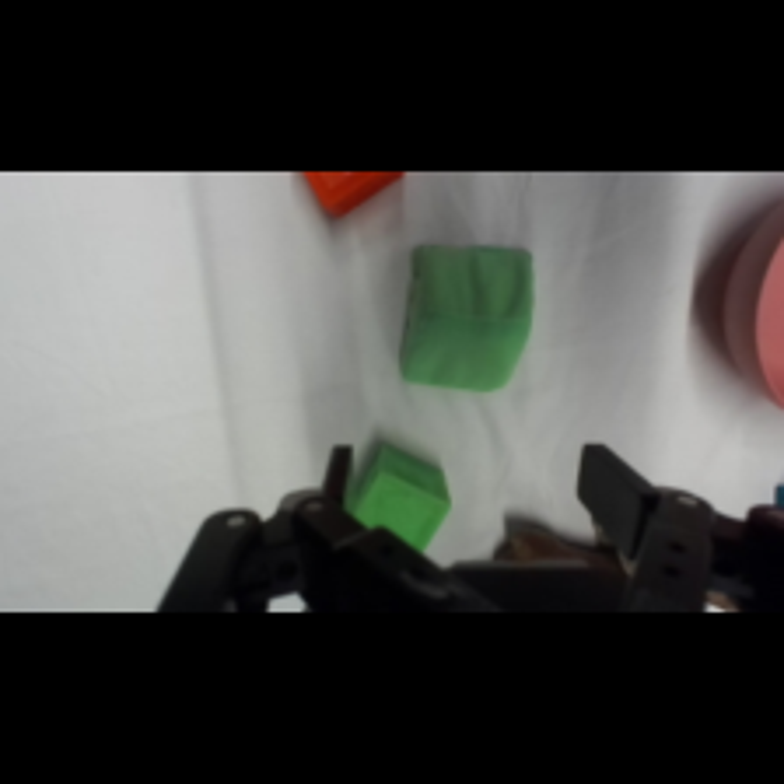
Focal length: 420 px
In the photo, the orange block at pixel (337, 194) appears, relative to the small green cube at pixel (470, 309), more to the left.
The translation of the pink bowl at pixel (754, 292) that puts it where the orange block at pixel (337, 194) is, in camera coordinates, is 9.5 inches left, 2.2 inches up and 0.2 inches back.
